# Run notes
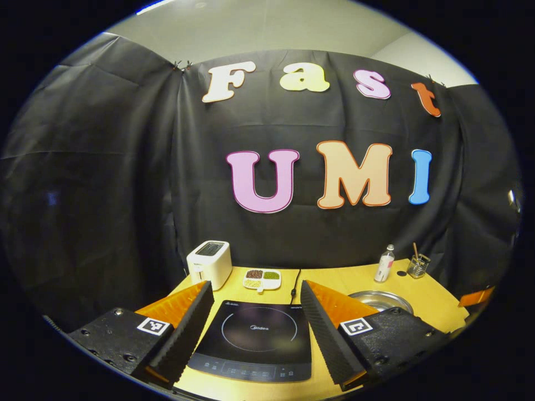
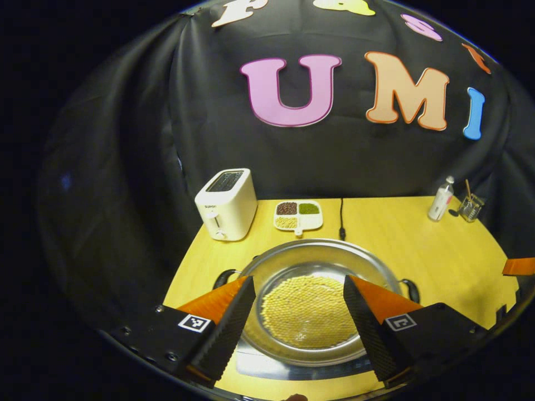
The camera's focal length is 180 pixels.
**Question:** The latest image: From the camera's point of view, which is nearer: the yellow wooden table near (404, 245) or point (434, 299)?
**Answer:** point (434, 299)

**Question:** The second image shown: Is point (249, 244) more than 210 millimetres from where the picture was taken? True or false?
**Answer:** true

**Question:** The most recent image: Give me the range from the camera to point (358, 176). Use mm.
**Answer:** 557

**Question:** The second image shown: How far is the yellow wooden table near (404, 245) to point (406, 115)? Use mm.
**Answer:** 465

